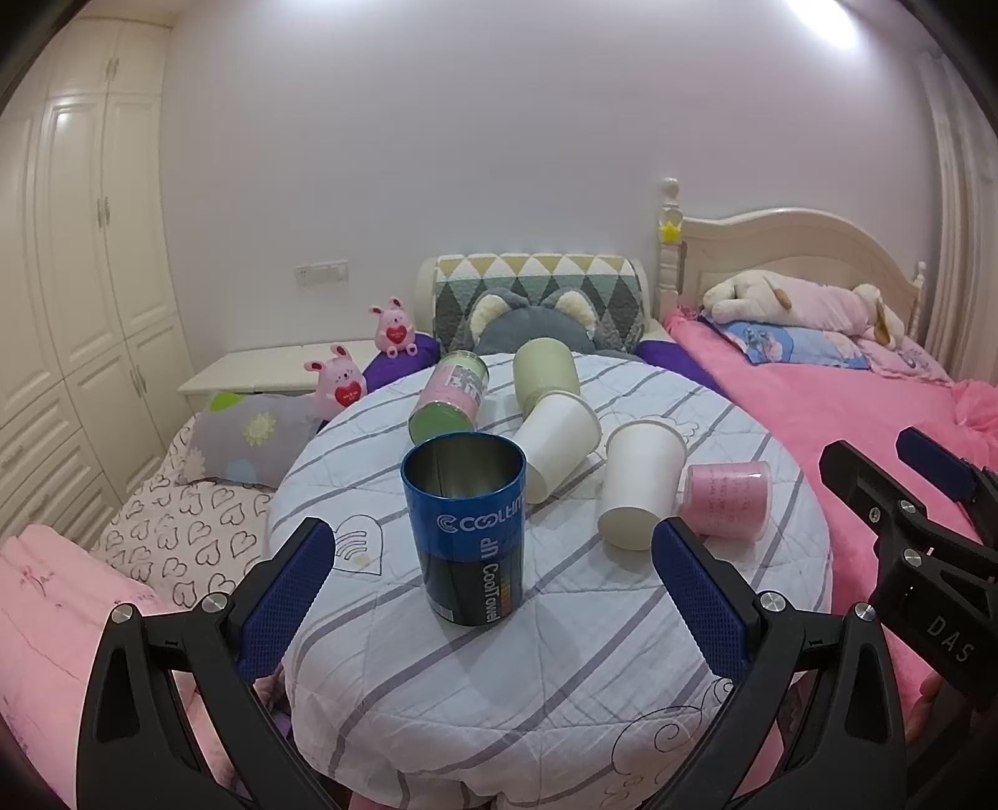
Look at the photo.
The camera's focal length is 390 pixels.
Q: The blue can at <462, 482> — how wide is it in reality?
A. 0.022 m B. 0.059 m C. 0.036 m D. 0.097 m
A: B.
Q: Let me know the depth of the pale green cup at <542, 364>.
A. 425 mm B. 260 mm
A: A.
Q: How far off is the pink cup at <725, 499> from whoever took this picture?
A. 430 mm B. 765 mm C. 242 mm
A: C.
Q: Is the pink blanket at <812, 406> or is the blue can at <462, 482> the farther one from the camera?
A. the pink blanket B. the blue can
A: A.
